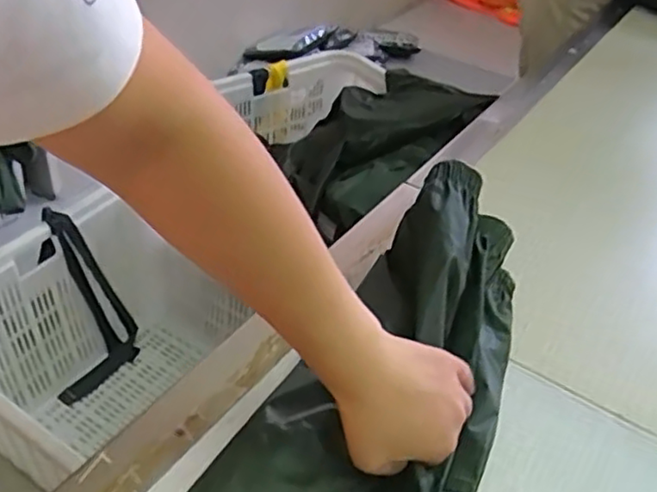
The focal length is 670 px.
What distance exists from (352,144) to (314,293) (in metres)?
1.023

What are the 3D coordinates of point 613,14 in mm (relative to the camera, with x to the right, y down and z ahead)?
(549, -447, 1305)

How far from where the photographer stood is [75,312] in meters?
1.372

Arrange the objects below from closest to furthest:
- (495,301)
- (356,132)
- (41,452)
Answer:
(495,301)
(41,452)
(356,132)

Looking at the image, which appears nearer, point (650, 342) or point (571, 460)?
point (571, 460)

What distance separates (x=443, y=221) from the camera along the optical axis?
20.78 inches

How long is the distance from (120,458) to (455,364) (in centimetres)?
23.8

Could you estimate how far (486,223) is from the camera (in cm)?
60.5

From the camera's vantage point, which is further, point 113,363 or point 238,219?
point 113,363

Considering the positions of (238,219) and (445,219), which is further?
(445,219)

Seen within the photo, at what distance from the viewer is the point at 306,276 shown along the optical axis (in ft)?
1.235

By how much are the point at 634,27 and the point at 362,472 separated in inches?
40.13

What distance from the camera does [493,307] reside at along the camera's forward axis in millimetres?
581

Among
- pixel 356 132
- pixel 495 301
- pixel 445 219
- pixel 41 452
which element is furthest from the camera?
pixel 356 132

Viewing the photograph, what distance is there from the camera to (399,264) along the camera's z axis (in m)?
0.556

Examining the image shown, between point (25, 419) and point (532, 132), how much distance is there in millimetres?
885

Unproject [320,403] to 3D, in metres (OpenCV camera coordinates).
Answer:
(-0.005, 0.111, 0.467)

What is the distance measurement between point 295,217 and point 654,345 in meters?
1.012

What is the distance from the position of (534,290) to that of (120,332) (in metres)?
0.884

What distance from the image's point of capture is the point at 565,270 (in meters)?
1.202

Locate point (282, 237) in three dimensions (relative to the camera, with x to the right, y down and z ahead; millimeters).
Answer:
(-25, -5, 371)

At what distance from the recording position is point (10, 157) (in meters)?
1.577

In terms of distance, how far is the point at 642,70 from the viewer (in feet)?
3.116
